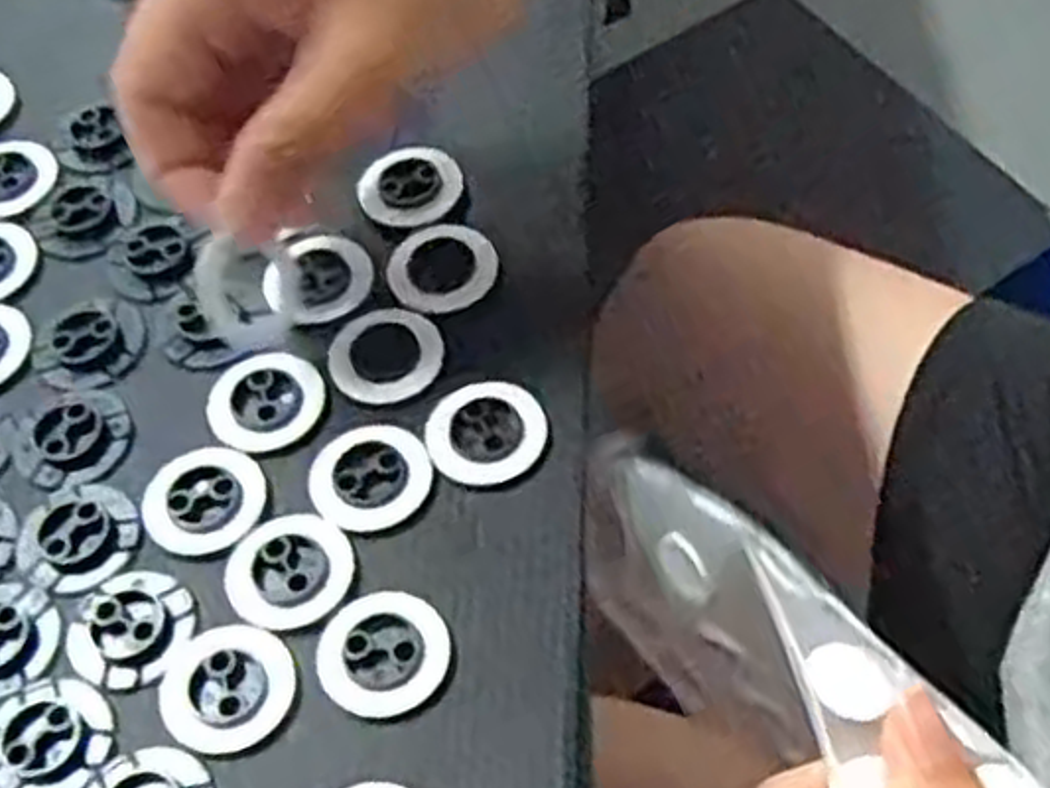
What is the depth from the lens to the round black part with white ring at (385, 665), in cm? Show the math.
Edge pixels: (316, 657), (453, 657)
True size across the view ≈ 3.0 cm
Size in pixels = 453 - 316 = 137 px
Focal length ≈ 1290 px
Depth = focal length × true size / size in pixels = 1290 × 3.0 / 137 = 28.2 cm
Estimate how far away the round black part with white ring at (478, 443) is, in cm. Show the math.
Edge pixels: (422, 438), (550, 438)
True size across the view ≈ 3.0 cm
Size in pixels = 550 - 422 = 128 px
Depth = focal length × true size / size in pixels = 1290 × 3.0 / 128 = 30.2 cm
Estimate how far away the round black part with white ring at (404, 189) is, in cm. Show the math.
Edge pixels: (355, 190), (467, 190)
True size across the view ≈ 3.0 cm
Size in pixels = 467 - 355 = 112 px
Depth = focal length × true size / size in pixels = 1290 × 3.0 / 112 = 34.6 cm
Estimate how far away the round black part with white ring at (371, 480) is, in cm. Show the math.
Edge pixels: (308, 480), (435, 480)
True size across the view ≈ 3.0 cm
Size in pixels = 435 - 308 = 127 px
Depth = focal length × true size / size in pixels = 1290 × 3.0 / 127 = 30.5 cm
